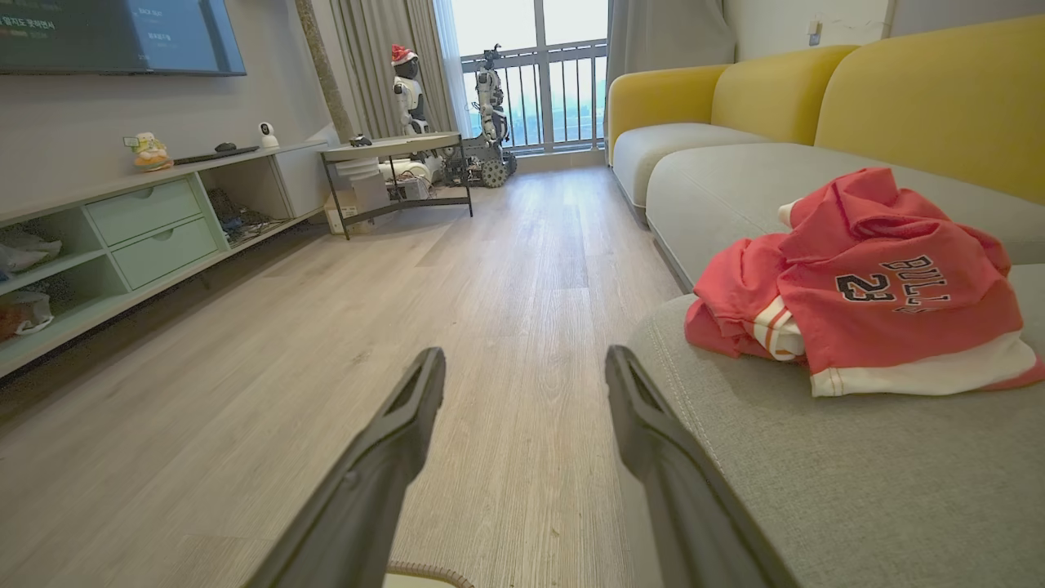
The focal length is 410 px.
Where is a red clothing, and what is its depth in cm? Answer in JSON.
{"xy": [869, 295], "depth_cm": 27.7}
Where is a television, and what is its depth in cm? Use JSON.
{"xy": [85, 33], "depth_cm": 148.8}
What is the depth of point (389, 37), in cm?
323.3
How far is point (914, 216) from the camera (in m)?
0.27
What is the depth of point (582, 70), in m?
3.51
